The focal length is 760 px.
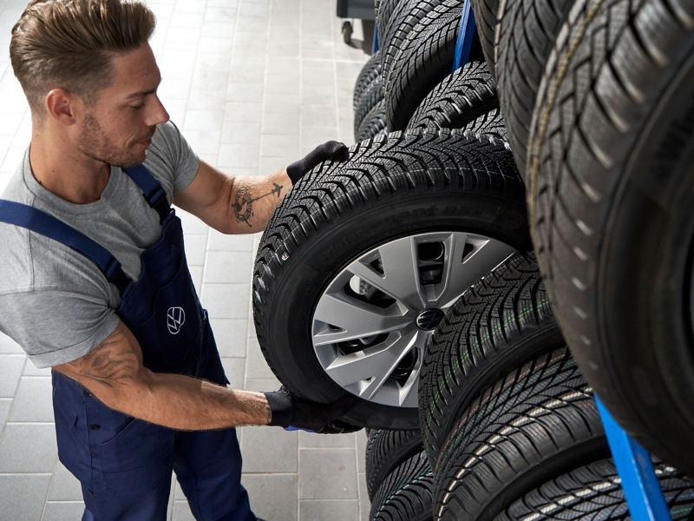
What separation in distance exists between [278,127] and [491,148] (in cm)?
357

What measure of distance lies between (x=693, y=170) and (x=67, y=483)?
2.83 m

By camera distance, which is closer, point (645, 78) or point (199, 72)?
point (645, 78)

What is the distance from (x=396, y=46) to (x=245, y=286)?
5.56 feet

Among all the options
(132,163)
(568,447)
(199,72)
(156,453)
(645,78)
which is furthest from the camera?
(199,72)

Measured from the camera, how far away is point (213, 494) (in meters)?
2.54

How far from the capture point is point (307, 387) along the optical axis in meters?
2.06

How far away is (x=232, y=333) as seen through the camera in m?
3.67

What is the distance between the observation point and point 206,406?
77.9 inches

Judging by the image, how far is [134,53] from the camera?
171 cm

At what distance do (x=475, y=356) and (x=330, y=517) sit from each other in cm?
163

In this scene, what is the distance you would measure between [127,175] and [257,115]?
11.2 ft

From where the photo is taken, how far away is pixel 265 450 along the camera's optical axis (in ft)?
10.3

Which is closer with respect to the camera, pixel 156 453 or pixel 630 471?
pixel 630 471

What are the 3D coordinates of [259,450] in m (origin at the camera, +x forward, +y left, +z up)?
(3.15, 0.36, -0.79)

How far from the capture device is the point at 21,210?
5.56ft

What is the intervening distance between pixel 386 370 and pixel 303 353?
0.27 m

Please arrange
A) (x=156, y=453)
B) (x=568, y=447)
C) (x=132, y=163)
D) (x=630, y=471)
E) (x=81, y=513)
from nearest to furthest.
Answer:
(x=630, y=471)
(x=568, y=447)
(x=132, y=163)
(x=156, y=453)
(x=81, y=513)

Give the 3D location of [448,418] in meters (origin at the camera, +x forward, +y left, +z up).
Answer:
(1.61, -0.22, -0.34)

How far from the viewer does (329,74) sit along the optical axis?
583 cm

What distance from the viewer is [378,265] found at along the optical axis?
1.93 m

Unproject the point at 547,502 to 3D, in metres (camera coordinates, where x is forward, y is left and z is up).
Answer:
(1.27, -0.34, -0.41)
